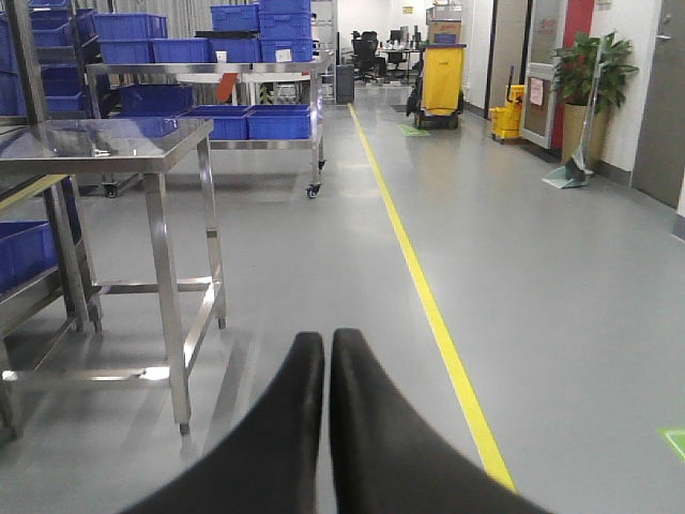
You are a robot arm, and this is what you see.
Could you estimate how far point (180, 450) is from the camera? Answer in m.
1.41
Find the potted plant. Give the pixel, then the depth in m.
(595, 74), 3.65 meters
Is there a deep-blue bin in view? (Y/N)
Y
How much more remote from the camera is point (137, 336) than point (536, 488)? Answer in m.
0.65
